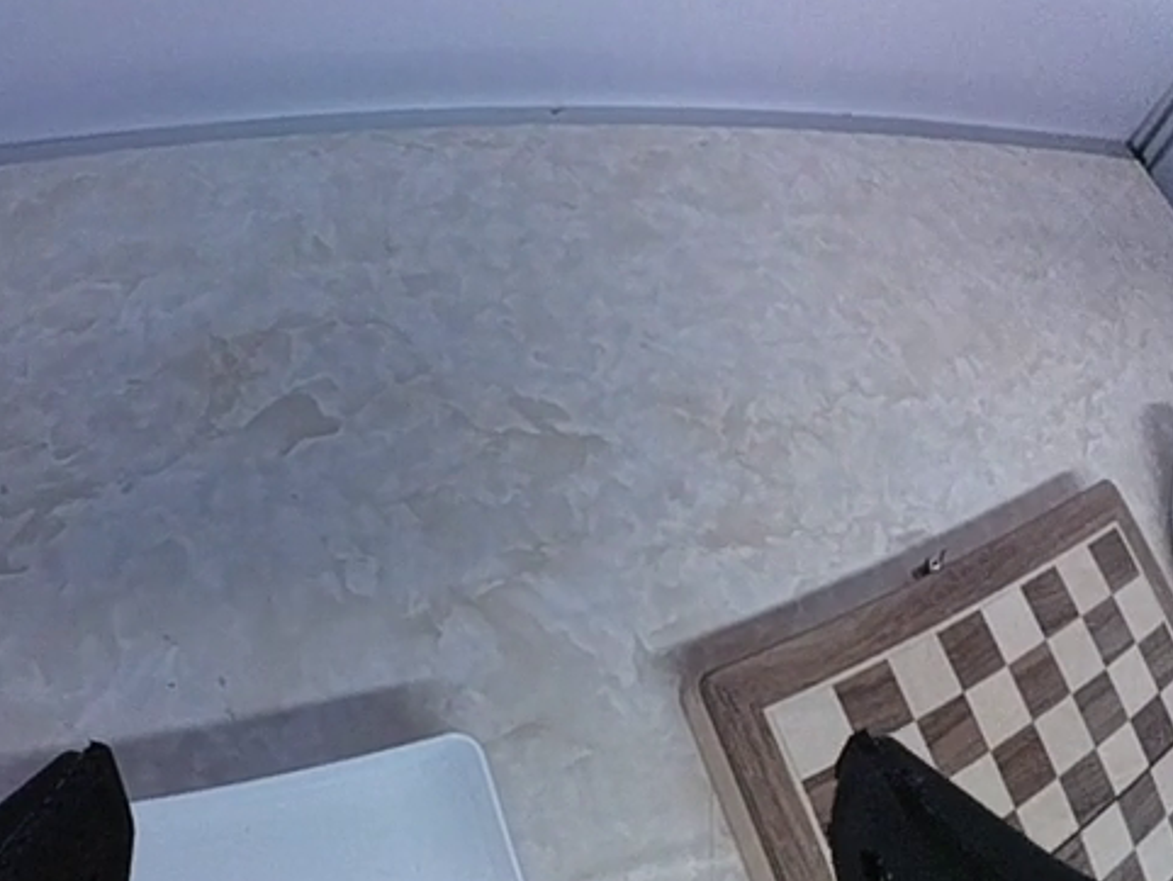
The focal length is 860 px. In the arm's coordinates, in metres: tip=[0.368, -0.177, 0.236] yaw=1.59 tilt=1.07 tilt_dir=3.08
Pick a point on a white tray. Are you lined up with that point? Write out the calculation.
White tray: at (373, 857)
Going straight down, the gripper lands at: (388, 873)
Gap right in the image ~ -0.005 m
Gap up in the image ~ 0.006 m
Image right, in the arm's axes = (cos(yaw), sin(yaw)) = (cos(1.59), sin(1.59)) = (-0.019, 1.000)
Image up, in the arm's axes = (-sin(yaw), cos(yaw)) = (-1.000, -0.019)
Move = gap right * image right + gap up * image up = -0.005 * (-0.019, 1.000) + 0.006 * (-1.000, -0.019) = (-0.006, -0.005) m
Goal = tip + move = (0.368, -0.177) + (-0.006, -0.005) = (0.362, -0.182) m
Length of the move = sqrt((-0.006)**2 + (-0.005)**2) = 0.008 m
Lined up (within 0.02 m)? 0.008 < 0.02, so yes
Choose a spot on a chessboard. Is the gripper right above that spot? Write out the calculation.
Chessboard: at (1037, 670)
Going straight down, the gripper lands at: (388, 873)
Gap right in the image ~ 0.292 m
Gap up in the image ~ 0.056 m
Image right, in the arm's axes = (cos(yaw), sin(yaw)) = (cos(1.59), sin(1.59)) = (-0.019, 1.000)
Image up, in the arm's axes = (-sin(yaw), cos(yaw)) = (-1.000, -0.019)
Move = gap right * image right + gap up * image up = 0.292 * (-0.019, 1.000) + 0.056 * (-1.000, -0.019) = (-0.062, 0.291) m
Goal = tip + move = (0.368, -0.177) + (-0.062, 0.291) = (0.306, 0.114) m
Length of the move = sqrt((-0.062)**2 + 0.291**2) = 0.298 m
Lined up (within 0.02 m)? 0.298 >= 0.02, so no
